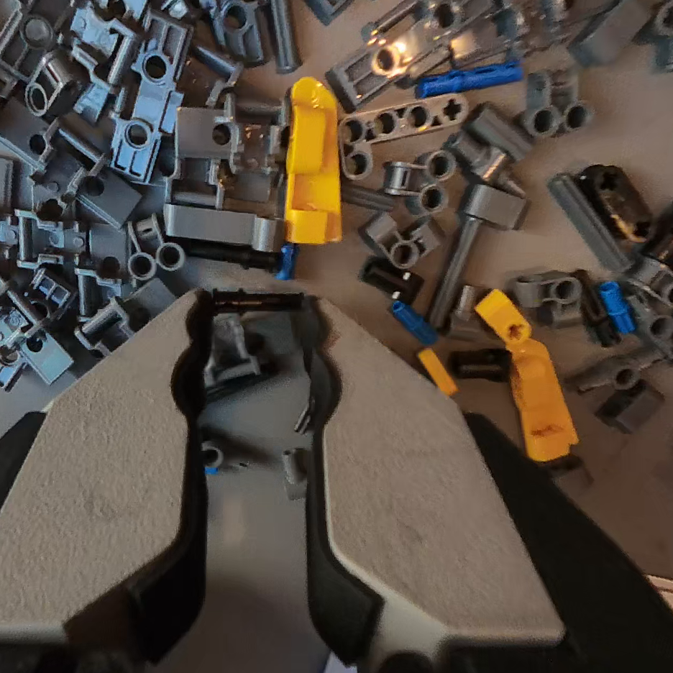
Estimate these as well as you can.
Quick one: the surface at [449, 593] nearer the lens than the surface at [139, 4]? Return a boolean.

true

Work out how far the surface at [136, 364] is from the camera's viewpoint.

10.2cm

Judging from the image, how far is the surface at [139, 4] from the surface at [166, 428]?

9.4cm

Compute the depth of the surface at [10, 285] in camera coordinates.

13.9cm

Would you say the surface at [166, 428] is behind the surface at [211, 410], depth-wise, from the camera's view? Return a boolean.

false

